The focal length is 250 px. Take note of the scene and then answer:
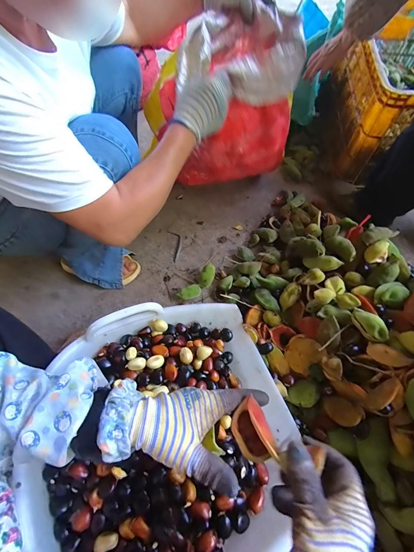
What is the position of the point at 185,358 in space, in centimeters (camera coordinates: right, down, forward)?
(-4.0, 15.2, 46.6)

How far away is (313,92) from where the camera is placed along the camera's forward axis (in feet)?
2.988

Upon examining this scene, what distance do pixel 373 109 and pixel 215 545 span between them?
3.350ft

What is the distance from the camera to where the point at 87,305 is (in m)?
0.718

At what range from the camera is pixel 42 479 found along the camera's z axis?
374 mm

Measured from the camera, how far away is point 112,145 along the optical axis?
0.433 meters

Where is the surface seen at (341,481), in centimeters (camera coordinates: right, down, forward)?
(13.1, 20.0, 24.4)

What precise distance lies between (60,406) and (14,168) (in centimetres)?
31.1

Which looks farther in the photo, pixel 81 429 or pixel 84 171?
pixel 84 171

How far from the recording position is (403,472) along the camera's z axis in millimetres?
407

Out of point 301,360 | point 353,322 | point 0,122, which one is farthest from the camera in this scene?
point 301,360

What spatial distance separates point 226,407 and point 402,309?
0.426 metres

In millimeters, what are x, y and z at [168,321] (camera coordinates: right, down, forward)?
(-82, 95, 531)

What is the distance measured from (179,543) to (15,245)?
2.076 ft

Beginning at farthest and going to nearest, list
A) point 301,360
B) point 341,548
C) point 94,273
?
point 94,273, point 301,360, point 341,548

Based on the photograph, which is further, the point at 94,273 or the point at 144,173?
the point at 94,273

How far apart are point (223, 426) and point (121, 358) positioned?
0.217m

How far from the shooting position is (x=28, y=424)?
0.794ft

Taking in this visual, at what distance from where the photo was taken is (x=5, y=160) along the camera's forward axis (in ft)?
1.082

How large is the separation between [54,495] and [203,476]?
0.958ft

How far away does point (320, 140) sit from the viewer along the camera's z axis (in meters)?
0.944

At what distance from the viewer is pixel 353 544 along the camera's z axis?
205mm

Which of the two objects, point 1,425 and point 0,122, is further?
point 0,122
